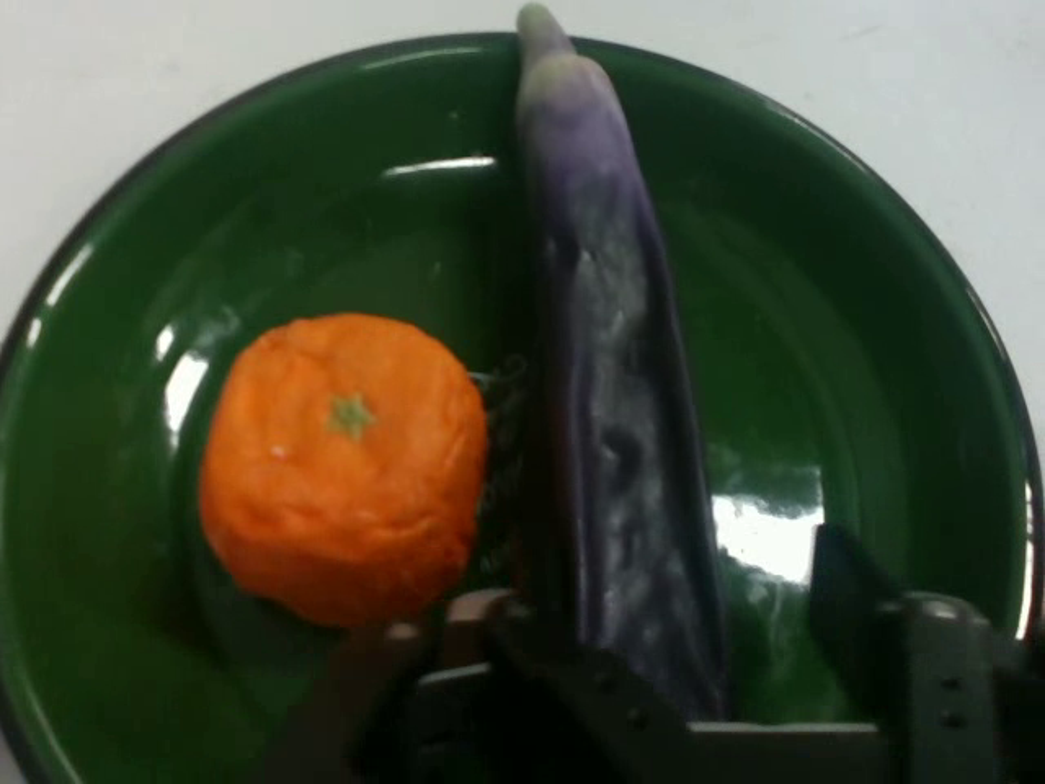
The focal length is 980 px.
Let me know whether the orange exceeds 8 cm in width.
No
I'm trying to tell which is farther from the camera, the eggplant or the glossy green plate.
The glossy green plate
